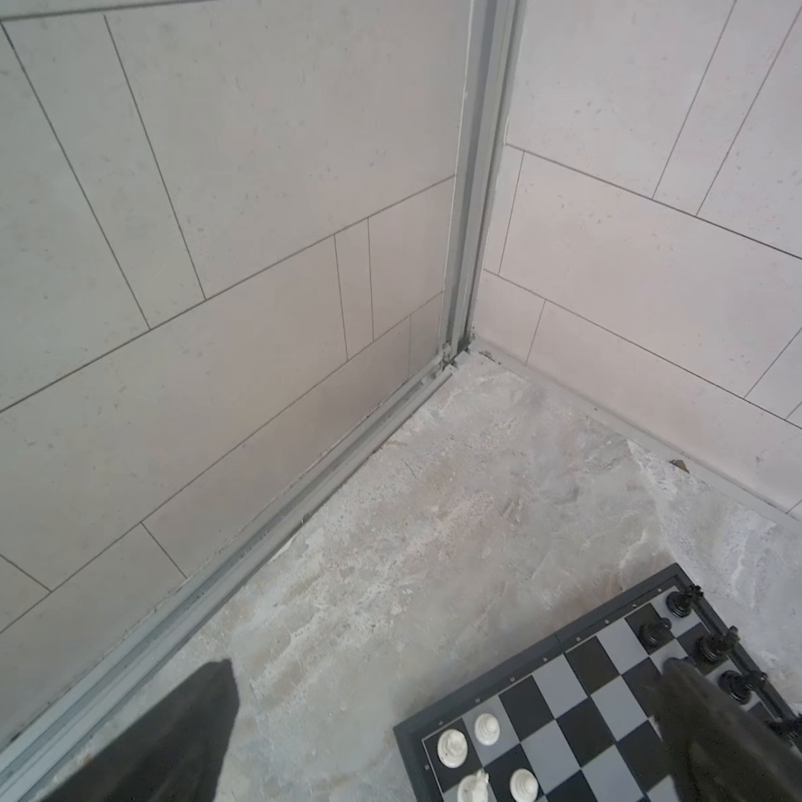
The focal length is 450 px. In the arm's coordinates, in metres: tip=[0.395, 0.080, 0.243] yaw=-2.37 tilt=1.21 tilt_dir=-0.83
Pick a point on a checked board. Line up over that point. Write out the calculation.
Checked board: pixel (589, 722)
Spot straight below the gripper: below the image
Gap right in the image ≈ 0.126 m
Gap up in the image ≈ 0.042 m
Image right, in the arm's axes = (cos(yaw), sin(yaw)) = (cos(-2.37), sin(-2.37)) = (-0.717, -0.697)
Image up, in the arm's axes = (-sin(yaw), cos(yaw)) = (0.697, -0.717)
Move = gap right × image right + gap up × image up = 0.126 × (-0.717, -0.697) + 0.042 × (0.697, -0.717) = (-0.061, -0.118) m
Target = tip + move = (0.395, 0.080) + (-0.061, -0.118) = (0.334, -0.038) m
Length of the move = √((-0.061)² + (-0.118)²) = 0.133 m
Lined up already (within 0.02 m)? 0.133 ≥ 0.02, so no
